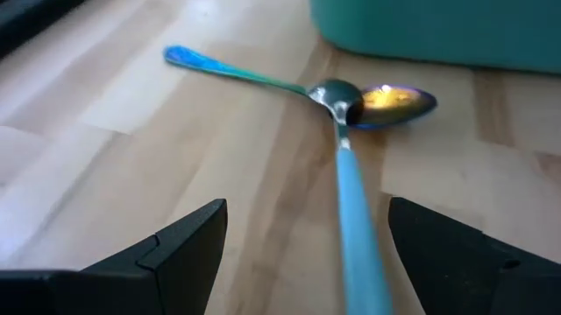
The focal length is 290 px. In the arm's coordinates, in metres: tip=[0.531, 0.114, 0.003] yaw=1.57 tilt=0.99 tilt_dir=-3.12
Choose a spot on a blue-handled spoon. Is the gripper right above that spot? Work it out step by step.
Blue-handled spoon: pixel (355, 218)
Where the gripper would land: (308, 227)
Gap right in the picture ≈ 0.018 m
Gap up in the picture ≈ -0.002 m
Picture right, in the arm's axes = (cos(yaw), sin(yaw)) = (cos(1.57), sin(1.57)) = (0.001, 1.000)
Picture up, in the arm's axes = (-sin(yaw), cos(yaw)) = (-1.000, 0.001)
Move = gap right × picture right + gap up × picture up = 0.018 × (0.001, 1.000) + (-0.002) × (-1.000, 0.001) = (0.002, 0.018) m
New position = tip + move = (0.531, 0.114) + (0.002, 0.018) = (0.533, 0.132) m
Distance to move = √(0.002² + 0.018²) = 0.018 m
Lined up (within 0.02 m)? 0.018 < 0.02, so yes
